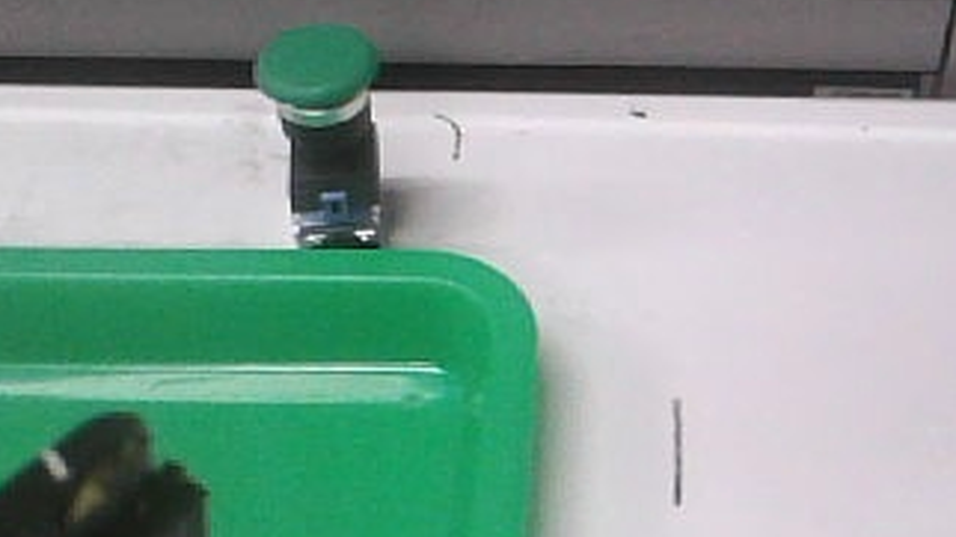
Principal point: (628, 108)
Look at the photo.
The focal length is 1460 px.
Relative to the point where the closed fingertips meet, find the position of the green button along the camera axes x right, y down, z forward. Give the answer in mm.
(-100, -45, 340)
